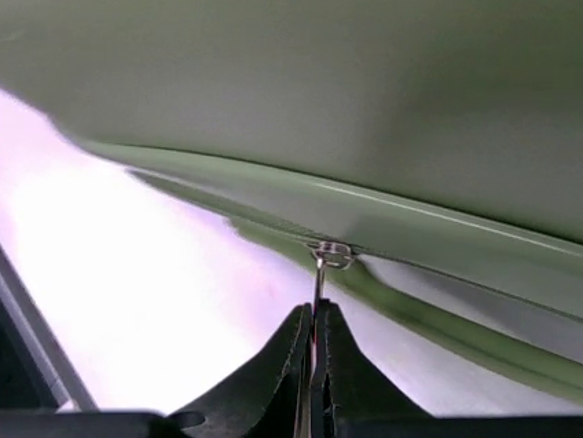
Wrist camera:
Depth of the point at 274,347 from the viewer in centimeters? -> 11.1
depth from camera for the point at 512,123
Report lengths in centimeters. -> 6.7
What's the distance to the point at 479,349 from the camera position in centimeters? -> 21.1
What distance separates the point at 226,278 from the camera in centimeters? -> 30.5
